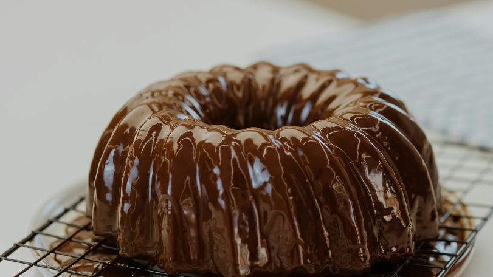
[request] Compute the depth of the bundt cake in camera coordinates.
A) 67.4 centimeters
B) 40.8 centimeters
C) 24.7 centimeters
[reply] A
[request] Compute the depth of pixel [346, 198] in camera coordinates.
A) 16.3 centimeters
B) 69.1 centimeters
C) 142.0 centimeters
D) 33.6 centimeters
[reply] B
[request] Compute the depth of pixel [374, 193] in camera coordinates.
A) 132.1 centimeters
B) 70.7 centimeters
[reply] B
